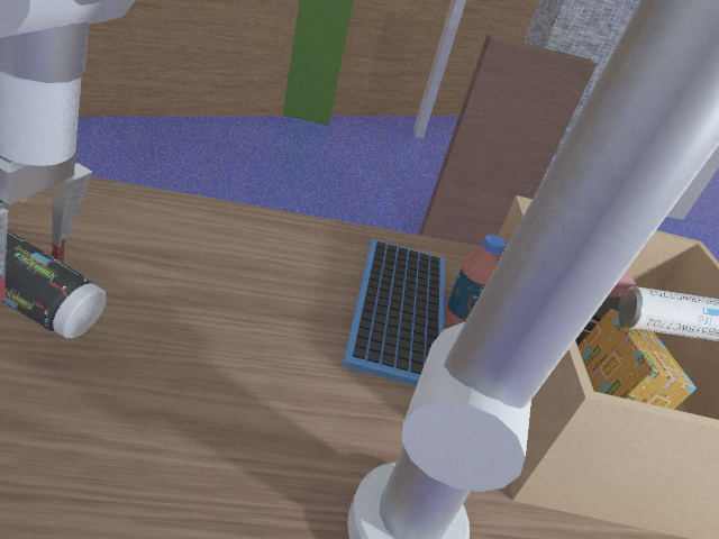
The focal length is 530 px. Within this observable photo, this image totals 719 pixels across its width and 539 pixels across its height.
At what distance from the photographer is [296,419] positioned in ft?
1.944

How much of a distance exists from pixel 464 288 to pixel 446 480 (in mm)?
402

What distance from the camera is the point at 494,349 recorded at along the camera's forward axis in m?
0.336

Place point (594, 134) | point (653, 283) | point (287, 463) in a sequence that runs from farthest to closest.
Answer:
point (653, 283) > point (287, 463) > point (594, 134)

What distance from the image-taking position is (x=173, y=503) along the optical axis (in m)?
0.488

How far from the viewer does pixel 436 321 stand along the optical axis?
2.497 feet

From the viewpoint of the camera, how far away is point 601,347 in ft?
2.292

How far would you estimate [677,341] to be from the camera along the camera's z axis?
80.1 centimetres

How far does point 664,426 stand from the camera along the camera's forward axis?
0.485m

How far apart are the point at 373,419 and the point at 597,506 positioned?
0.837 ft

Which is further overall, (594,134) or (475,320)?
(475,320)

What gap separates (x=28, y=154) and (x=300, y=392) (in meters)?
0.370

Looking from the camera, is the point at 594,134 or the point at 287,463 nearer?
the point at 594,134

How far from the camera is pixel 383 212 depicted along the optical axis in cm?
244.4

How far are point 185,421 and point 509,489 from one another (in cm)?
35.8

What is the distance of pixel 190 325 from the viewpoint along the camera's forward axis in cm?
67.2

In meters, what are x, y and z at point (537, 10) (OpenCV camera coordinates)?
(0.660, -0.960, 1.962)

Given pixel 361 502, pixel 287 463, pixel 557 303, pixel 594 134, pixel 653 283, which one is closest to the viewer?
pixel 594 134

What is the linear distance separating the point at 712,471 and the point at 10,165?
2.223 ft

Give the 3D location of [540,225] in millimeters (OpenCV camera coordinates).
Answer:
(101, -25, 295)

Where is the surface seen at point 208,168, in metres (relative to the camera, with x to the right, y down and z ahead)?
(-0.687, -0.457, 2.406)

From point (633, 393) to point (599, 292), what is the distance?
0.398 metres

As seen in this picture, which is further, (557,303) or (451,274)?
(451,274)
